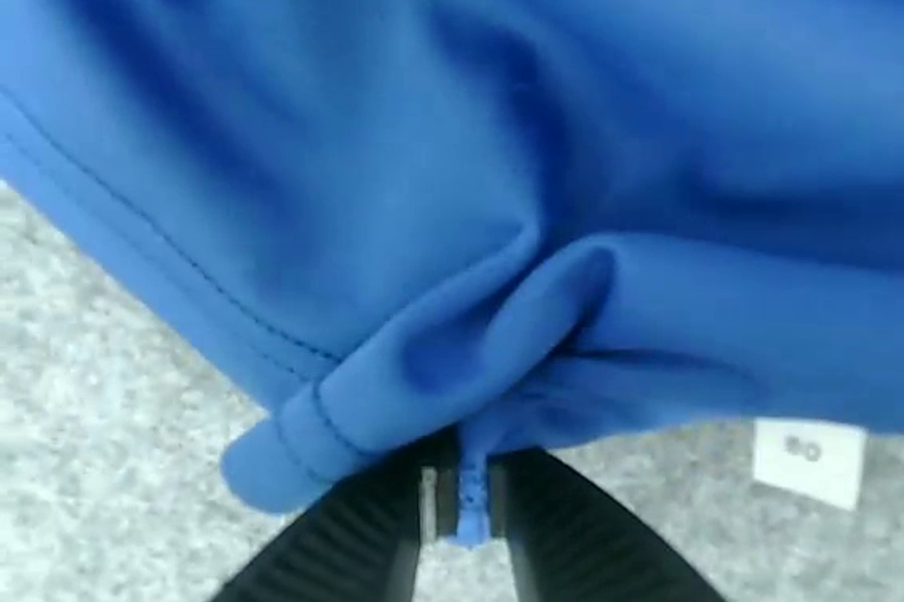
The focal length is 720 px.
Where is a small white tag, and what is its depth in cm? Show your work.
Position in the image: (807, 459)
Edges: (753, 453), (863, 470)
Span in the image = sqrt((863 - 753)^2 + (470 - 453)^2) = 111 px
Real span ≈ 1.9 cm
Depth = focal length * real span / span in the image = 720 * 1.9 / 111 = 12.3 cm
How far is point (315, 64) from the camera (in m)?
0.10
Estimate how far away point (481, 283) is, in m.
0.11
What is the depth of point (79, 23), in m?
0.10
